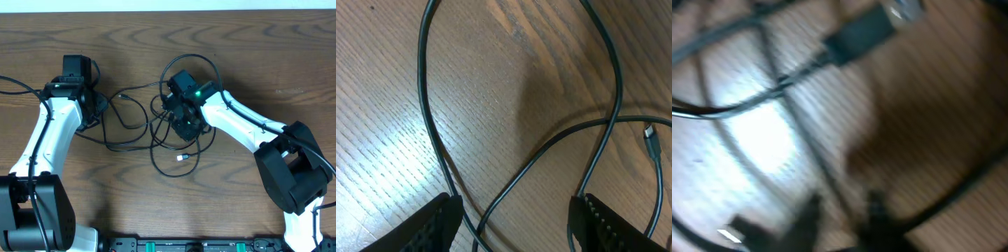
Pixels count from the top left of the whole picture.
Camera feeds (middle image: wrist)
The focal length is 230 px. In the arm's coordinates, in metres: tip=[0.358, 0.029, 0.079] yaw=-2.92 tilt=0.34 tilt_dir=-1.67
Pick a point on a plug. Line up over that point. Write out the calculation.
Plug: pixel (650, 140)
Where the gripper would land: (503, 153)
Offset right in the image ≈ 0.123 m
Offset up in the image ≈ 0.010 m
Image right, in the arm's axes = (cos(yaw), sin(yaw)) = (cos(-2.92), sin(-2.92)) = (-0.976, -0.220)
Image up, in the arm's axes = (-sin(yaw), cos(yaw)) = (0.220, -0.976)
Move = offset right × image right + offset up × image up = 0.123 × (-0.976, -0.220) + 0.010 × (0.220, -0.976) = (-0.118, -0.037) m
Goal = tip + move = (0.358, 0.029) + (-0.118, -0.037) = (0.240, -0.008) m
Length of the move = √((-0.118)² + (-0.037)²) = 0.124 m
Lined up to begin with (within 0.02 m)? 0.124 ≥ 0.02, so no
